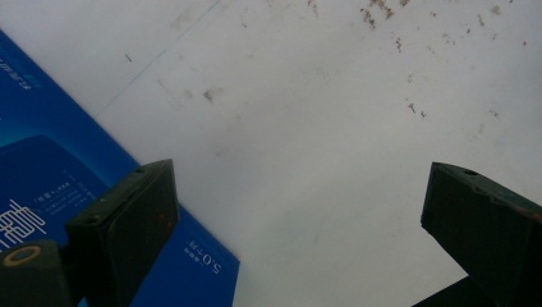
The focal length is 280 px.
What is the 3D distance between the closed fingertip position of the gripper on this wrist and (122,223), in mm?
67

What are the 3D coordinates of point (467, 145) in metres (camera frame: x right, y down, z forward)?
(0.169, -0.008, 0.237)

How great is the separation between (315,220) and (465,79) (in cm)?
17.0

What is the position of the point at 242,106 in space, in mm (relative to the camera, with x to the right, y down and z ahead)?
(-23, -37, 219)

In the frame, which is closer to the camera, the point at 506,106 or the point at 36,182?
the point at 36,182

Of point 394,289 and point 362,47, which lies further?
point 394,289

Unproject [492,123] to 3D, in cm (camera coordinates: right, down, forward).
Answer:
(18.7, -2.6, 23.3)

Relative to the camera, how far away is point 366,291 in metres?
0.277

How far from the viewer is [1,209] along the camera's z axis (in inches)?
4.97

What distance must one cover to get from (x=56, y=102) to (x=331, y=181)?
21.8cm

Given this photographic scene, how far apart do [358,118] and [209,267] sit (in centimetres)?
16.9

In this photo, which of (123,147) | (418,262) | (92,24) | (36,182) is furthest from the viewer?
(418,262)

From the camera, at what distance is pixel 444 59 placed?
21.6 centimetres

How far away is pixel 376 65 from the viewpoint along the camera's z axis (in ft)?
0.706

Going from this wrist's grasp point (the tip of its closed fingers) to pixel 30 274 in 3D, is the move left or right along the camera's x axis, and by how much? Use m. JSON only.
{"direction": "left", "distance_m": 0.054}

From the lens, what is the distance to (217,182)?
0.237 m

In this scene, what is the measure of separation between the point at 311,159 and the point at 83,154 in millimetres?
167

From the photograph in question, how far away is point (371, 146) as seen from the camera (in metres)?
0.234

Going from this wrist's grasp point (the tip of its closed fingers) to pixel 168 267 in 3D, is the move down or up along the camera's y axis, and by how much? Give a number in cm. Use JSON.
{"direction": "down", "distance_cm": 6.9}

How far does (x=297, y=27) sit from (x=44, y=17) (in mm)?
179

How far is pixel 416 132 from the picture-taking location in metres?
0.232

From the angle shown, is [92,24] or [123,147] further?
[123,147]

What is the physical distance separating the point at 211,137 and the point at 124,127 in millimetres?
68

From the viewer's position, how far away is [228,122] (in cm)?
22.2

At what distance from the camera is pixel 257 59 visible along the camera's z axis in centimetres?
20.9

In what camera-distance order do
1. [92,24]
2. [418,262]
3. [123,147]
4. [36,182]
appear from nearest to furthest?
[36,182] < [92,24] < [123,147] < [418,262]

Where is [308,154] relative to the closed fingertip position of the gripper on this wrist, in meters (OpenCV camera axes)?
(0.022, -0.007, 0.121)
